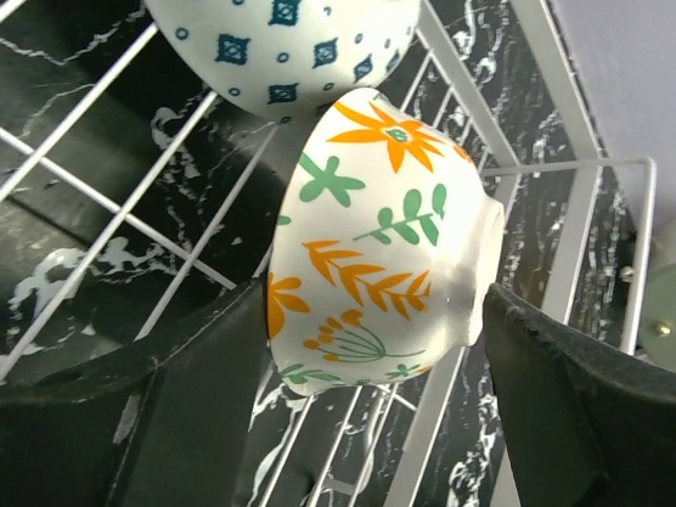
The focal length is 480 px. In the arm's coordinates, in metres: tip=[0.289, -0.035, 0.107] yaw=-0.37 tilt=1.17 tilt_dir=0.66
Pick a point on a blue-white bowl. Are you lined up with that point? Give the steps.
Blue-white bowl: pixel (274, 22)
Going straight down, the gripper lands at: (374, 292)
Error right in the picture ≈ -0.033 m
Error up in the picture ≈ 0.077 m
Picture right, in the arm's axes = (cos(yaw), sin(yaw)) = (cos(-0.37), sin(-0.37)) = (0.932, -0.362)
Picture up, in the arm's axes = (-sin(yaw), cos(yaw)) = (0.362, 0.932)
Move = error right · picture right + error up · picture up = -0.033 · (0.932, -0.362) + 0.077 · (0.362, 0.932) = (-0.003, 0.084) m
New position = tip + move = (0.289, -0.035) + (-0.003, 0.084) = (0.286, 0.049) m
Length of the move = √((-0.003)² + 0.084²) = 0.084 m
Lined up (within 0.02 m)? 0.084 ≥ 0.02, so no
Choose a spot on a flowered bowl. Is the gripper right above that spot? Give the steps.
Flowered bowl: pixel (378, 253)
Going straight down, the gripper lands at: (374, 292)
Error right in the picture ≈ -0.015 m
Error up in the picture ≈ 0.013 m
Picture right, in the arm's axes = (cos(yaw), sin(yaw)) = (cos(-0.37), sin(-0.37)) = (0.932, -0.362)
Picture up, in the arm's axes = (-sin(yaw), cos(yaw)) = (0.362, 0.932)
Move = error right · picture right + error up · picture up = -0.015 · (0.932, -0.362) + 0.013 · (0.362, 0.932) = (-0.009, 0.018) m
New position = tip + move = (0.289, -0.035) + (-0.009, 0.018) = (0.280, -0.017) m
Length of the move = √((-0.009)² + 0.018²) = 0.02012 m
Lined up (within 0.02 m)? 0.02012 ≥ 0.02, so no
